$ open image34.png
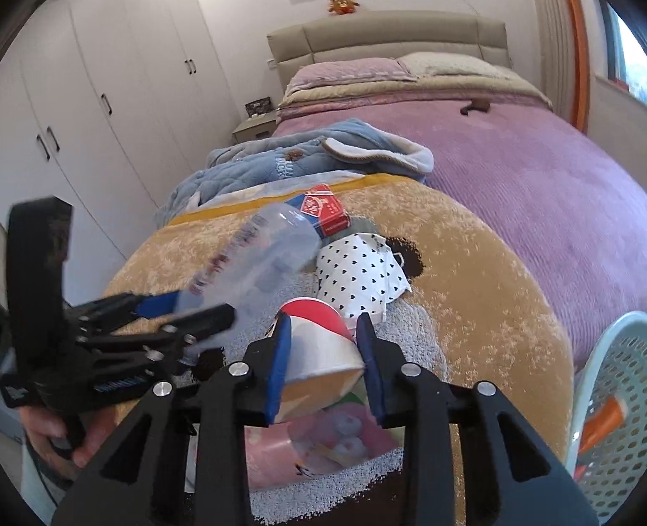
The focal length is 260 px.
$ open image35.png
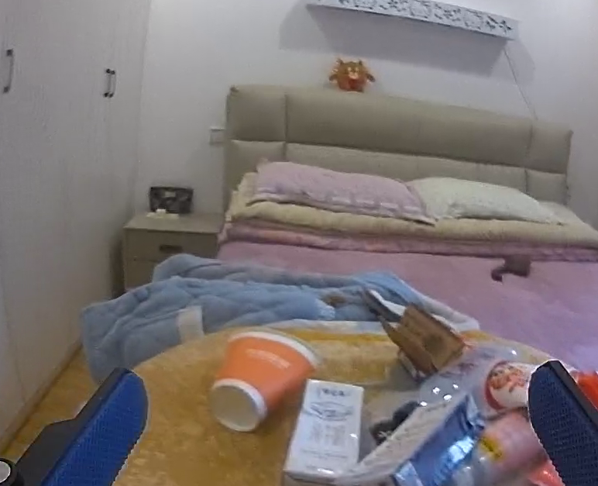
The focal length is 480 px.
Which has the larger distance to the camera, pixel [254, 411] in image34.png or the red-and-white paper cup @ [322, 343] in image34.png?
red-and-white paper cup @ [322, 343] in image34.png
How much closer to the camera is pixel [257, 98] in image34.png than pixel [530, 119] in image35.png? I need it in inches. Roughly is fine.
20
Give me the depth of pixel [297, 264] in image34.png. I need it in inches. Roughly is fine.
7
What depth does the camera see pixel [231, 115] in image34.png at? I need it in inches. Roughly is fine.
72
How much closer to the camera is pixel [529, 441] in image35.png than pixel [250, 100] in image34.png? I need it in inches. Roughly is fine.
60
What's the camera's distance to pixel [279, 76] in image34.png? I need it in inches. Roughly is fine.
61
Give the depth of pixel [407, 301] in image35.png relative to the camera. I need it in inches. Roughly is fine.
38
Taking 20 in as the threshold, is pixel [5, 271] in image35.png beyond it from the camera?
Yes
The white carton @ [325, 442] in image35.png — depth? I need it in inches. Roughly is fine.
14
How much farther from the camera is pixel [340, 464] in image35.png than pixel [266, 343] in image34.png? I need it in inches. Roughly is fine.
9
